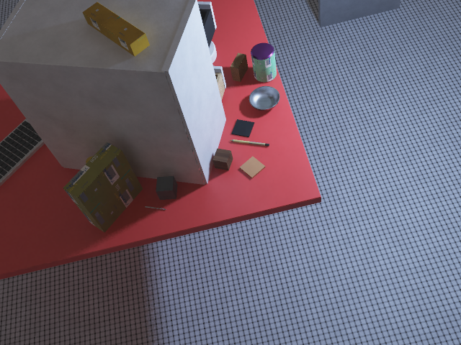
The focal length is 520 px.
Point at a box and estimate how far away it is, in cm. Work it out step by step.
Pixel: (239, 67)
Edges: (232, 80), (245, 54)
Apparent span = sqrt((245 - 232)^2 + (80 - 54)^2) = 29 px
True span ≈ 9.0 cm
Distance from the camera = focal length * true span / apparent span = 520 * 9.0 / 29 = 161.4 cm
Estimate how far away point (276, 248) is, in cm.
218.3
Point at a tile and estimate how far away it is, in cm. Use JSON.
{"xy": [252, 167], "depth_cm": 152.0}
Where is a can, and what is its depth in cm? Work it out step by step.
Pixel: (263, 62)
Edges: (261, 43), (266, 81)
Apparent span = sqrt((266 - 261)^2 + (81 - 43)^2) = 38 px
True span ≈ 12.3 cm
Distance from the camera = focal length * true span / apparent span = 520 * 12.3 / 38 = 168.3 cm
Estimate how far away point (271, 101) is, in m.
1.65
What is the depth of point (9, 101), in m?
1.83
